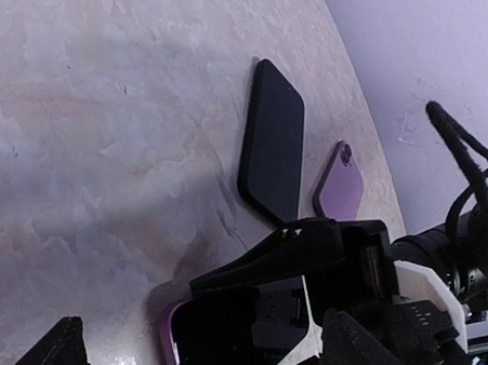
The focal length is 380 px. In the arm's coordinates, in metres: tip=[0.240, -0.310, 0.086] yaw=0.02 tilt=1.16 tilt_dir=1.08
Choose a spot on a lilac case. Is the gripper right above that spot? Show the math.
Lilac case: at (341, 186)
Going straight down, the gripper lands at: (64, 327)
Offset right in the image: about 0.303 m
Offset up in the image: about 0.142 m
Image right, in the arm's axes = (cos(yaw), sin(yaw)) = (cos(0.02), sin(0.02)) = (1.000, 0.020)
Image up, in the arm's axes = (-sin(yaw), cos(yaw)) = (-0.020, 1.000)
Move = offset right * image right + offset up * image up = 0.303 * (1.000, 0.020) + 0.142 * (-0.020, 1.000) = (0.300, 0.148) m
Goal = tip + move = (0.240, -0.310) + (0.300, 0.148) = (0.540, -0.162) m
Length of the move = sqrt(0.300^2 + 0.148^2) = 0.335 m
Lined up (within 0.02 m)? 0.335 >= 0.02, so no
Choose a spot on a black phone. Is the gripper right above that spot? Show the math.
Black phone: at (268, 180)
Going straight down, the gripper lands at: (64, 327)
Offset right in the image: about 0.153 m
Offset up in the image: about 0.108 m
Image right, in the arm's axes = (cos(yaw), sin(yaw)) = (cos(0.02), sin(0.02)) = (1.000, 0.020)
Image up, in the arm's axes = (-sin(yaw), cos(yaw)) = (-0.020, 1.000)
Move = offset right * image right + offset up * image up = 0.153 * (1.000, 0.020) + 0.108 * (-0.020, 1.000) = (0.151, 0.111) m
Goal = tip + move = (0.240, -0.310) + (0.151, 0.111) = (0.391, -0.199) m
Length of the move = sqrt(0.151^2 + 0.111^2) = 0.187 m
Lined up (within 0.02 m)? 0.187 >= 0.02, so no
